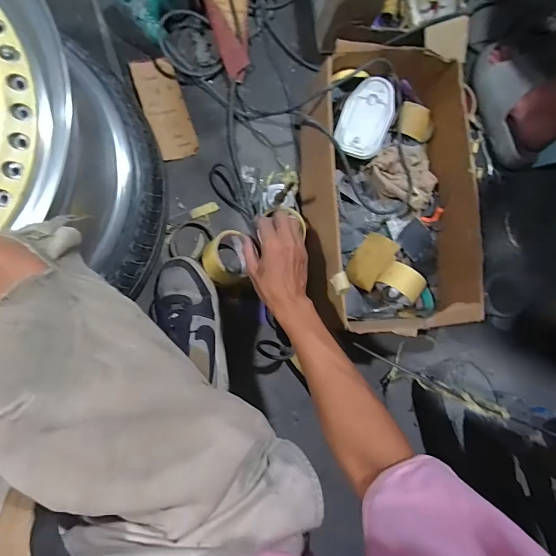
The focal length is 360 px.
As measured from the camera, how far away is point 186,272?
0.62 meters

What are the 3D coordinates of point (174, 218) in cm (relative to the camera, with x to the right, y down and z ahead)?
(-19.4, -11.2, 67.0)

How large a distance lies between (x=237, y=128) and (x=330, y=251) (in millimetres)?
319

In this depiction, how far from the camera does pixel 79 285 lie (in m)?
0.27

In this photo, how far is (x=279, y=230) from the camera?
503 millimetres

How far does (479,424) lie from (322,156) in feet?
1.75

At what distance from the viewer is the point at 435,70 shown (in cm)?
64.6

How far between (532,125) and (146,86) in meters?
0.75

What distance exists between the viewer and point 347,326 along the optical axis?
595 millimetres

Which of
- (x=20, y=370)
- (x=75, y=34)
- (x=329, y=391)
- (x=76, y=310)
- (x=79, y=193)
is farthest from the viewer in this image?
(x=75, y=34)

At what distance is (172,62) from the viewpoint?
2.192 feet

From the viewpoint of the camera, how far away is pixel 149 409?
0.27 meters

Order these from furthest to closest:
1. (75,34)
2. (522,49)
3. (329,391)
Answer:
1. (522,49)
2. (75,34)
3. (329,391)

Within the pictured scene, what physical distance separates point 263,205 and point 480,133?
0.52 m

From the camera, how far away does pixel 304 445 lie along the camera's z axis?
2.323ft

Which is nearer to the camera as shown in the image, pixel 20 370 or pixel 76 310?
pixel 20 370

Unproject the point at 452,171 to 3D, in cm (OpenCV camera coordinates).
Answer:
(33.3, -20.3, 68.1)

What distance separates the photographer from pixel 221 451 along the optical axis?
31.5 cm

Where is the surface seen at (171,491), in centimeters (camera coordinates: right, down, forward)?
(-8.4, 16.8, 28.1)

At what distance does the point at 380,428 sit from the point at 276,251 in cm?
24.7

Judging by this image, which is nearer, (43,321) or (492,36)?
(43,321)

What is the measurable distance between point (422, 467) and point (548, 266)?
756mm

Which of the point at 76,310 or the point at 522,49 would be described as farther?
the point at 522,49
